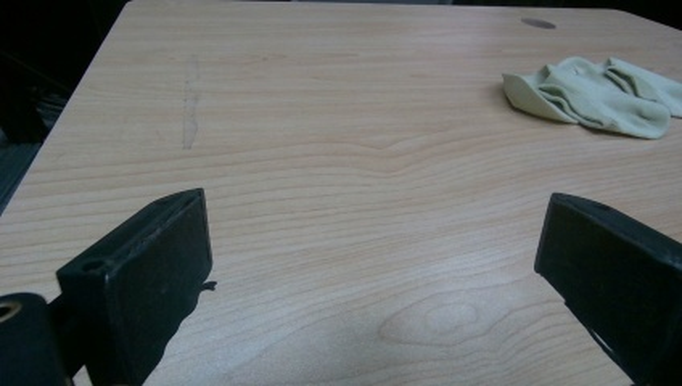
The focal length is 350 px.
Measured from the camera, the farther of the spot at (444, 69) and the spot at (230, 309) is the spot at (444, 69).
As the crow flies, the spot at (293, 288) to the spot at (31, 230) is 12.4 cm.
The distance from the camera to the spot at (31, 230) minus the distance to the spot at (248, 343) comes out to 3.0 cm.
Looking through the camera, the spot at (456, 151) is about 23.4 cm away.
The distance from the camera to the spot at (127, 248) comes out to 6.3 cm.
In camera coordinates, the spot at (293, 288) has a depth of 14.6 cm.
